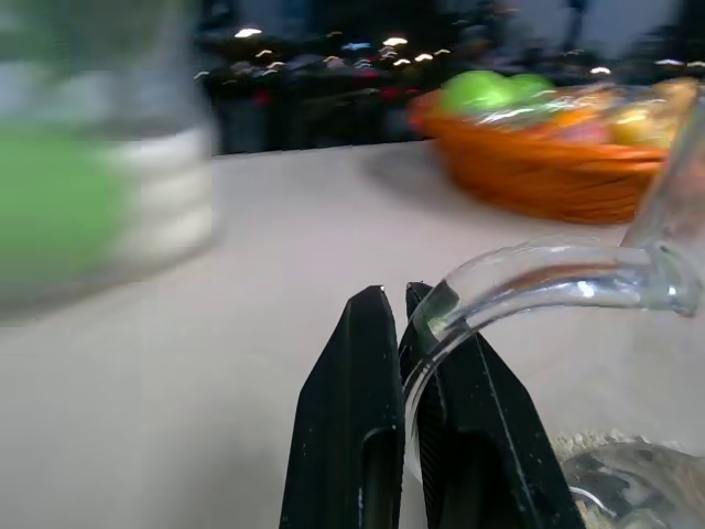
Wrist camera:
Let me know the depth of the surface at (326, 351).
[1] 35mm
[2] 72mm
2
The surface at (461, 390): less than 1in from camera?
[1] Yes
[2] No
2
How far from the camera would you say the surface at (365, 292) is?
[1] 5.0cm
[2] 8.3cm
2
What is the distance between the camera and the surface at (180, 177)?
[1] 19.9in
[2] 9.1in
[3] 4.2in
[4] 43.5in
2
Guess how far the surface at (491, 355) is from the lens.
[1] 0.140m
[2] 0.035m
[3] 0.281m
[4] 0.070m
4
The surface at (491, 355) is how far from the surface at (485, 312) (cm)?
0.7cm
